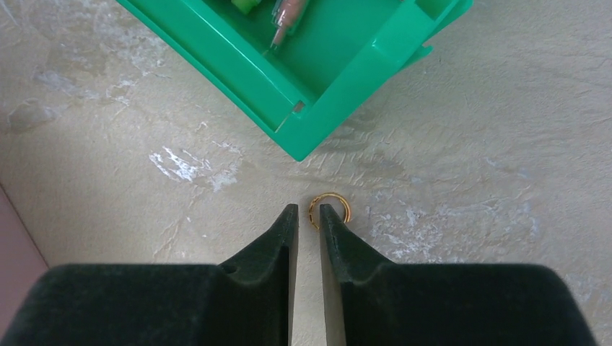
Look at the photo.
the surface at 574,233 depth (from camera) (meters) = 0.162
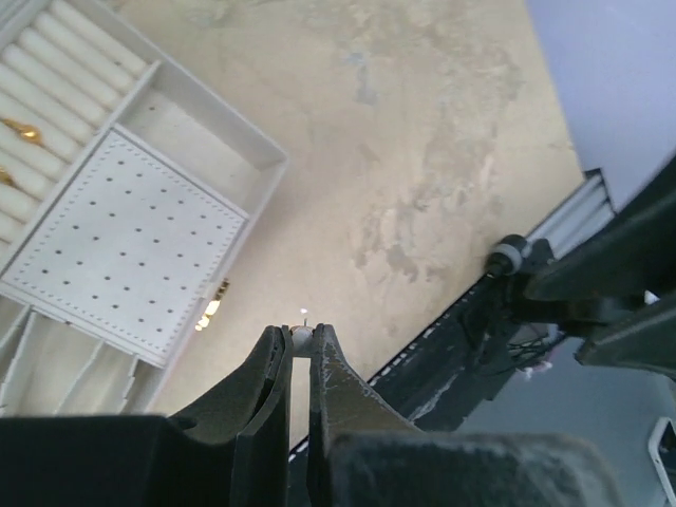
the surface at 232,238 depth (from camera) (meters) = 0.295
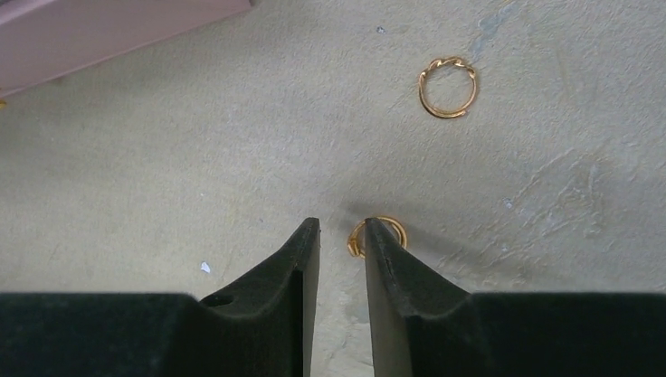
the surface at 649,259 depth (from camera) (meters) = 0.141
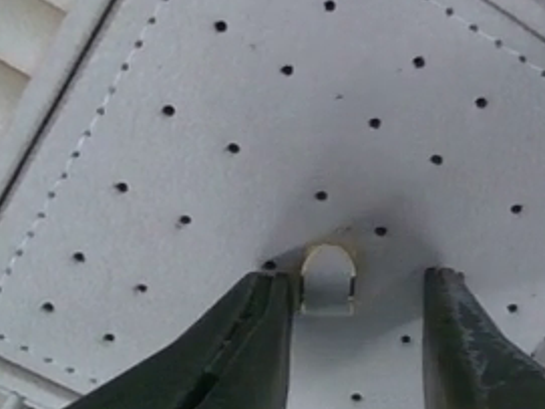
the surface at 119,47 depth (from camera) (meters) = 0.134
